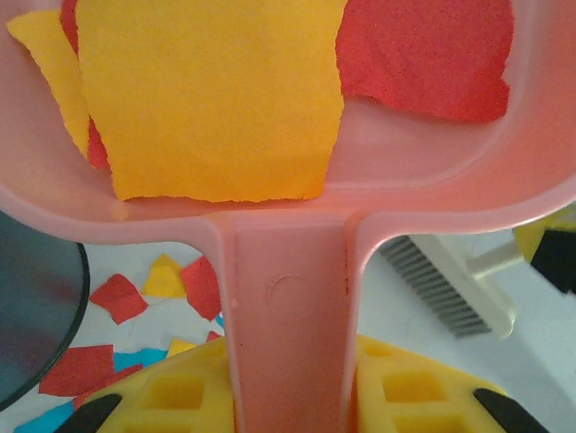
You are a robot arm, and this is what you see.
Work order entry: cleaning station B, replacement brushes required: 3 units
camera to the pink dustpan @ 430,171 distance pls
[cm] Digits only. 9.0
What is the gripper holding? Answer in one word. Dustpan
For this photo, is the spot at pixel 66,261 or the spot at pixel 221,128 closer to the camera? spot at pixel 221,128
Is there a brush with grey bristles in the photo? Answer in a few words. Yes, there is.
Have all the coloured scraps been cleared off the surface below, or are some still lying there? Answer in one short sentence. Some scraps are still lying on the surface.
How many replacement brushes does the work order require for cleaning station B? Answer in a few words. 3 units
